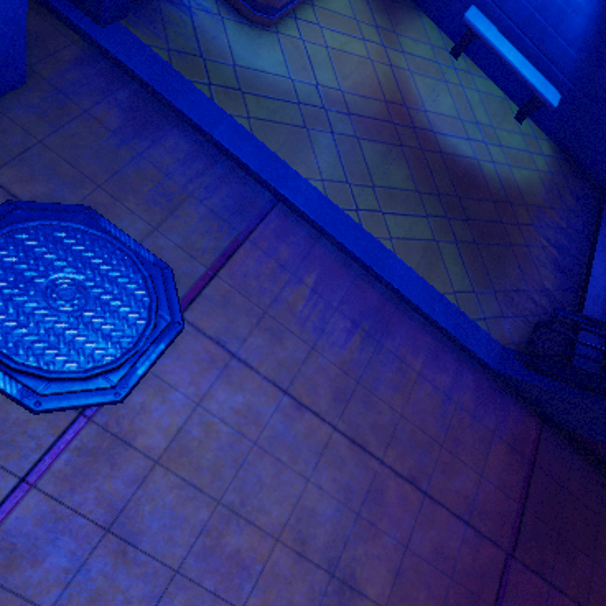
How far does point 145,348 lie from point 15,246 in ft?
4.83

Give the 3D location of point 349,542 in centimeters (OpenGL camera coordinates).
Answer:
(51, -257, -536)

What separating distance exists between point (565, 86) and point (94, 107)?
8.82 metres

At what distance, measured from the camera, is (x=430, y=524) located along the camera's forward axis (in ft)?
19.3

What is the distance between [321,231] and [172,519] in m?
4.03

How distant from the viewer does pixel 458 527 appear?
601 centimetres

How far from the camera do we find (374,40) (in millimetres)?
9708

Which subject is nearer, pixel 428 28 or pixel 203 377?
pixel 203 377

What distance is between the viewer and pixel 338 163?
7828 mm

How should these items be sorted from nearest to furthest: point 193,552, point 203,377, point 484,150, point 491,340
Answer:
point 193,552 < point 203,377 < point 491,340 < point 484,150

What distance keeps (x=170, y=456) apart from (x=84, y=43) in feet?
16.5

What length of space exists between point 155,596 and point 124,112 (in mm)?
5283

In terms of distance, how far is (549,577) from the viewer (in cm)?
625

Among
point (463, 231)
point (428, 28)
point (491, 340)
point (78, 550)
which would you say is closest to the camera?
point (78, 550)

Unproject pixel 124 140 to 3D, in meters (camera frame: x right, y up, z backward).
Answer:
(-2.00, 1.81, -6.49)

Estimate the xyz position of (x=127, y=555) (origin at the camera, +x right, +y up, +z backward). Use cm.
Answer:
(-150, -219, -450)

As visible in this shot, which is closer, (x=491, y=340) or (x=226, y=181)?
(x=226, y=181)

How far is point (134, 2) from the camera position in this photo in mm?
7434

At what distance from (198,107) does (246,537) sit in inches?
204

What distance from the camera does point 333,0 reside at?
9.64 metres

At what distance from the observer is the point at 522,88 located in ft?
35.9

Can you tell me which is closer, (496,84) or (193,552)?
(193,552)

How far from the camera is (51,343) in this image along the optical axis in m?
4.98
